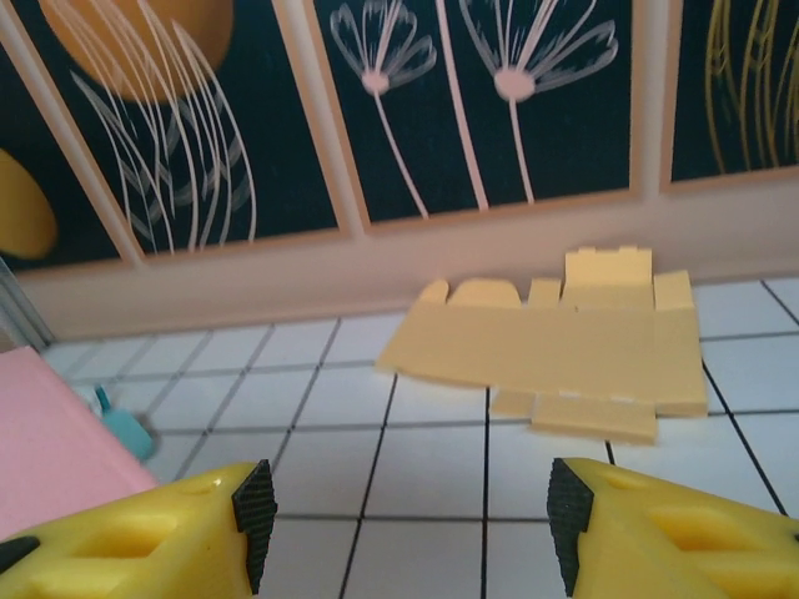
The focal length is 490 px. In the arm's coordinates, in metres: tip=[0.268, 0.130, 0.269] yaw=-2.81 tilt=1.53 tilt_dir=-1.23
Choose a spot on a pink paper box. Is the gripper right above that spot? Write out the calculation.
Pink paper box: pixel (50, 437)
Where the gripper would land: below the picture
Error right in the picture ≈ -0.122 m
Error up in the picture ≈ 0.054 m
Picture right, in the arm's axes = (cos(yaw), sin(yaw)) = (cos(-2.81), sin(-2.81)) = (-0.946, -0.326)
Picture up, in the arm's axes = (-sin(yaw), cos(yaw)) = (0.326, -0.946)
Move = error right × picture right + error up × picture up = -0.122 × (-0.946, -0.326) + 0.054 × (0.326, -0.946) = (0.133, -0.011) m
Goal = tip + move = (0.268, 0.130) + (0.133, -0.011) = (0.401, 0.119) m
Distance to move = √(0.133² + (-0.011)²) = 0.133 m
Lined up (within 0.02 m)? 0.133 ≥ 0.02, so no
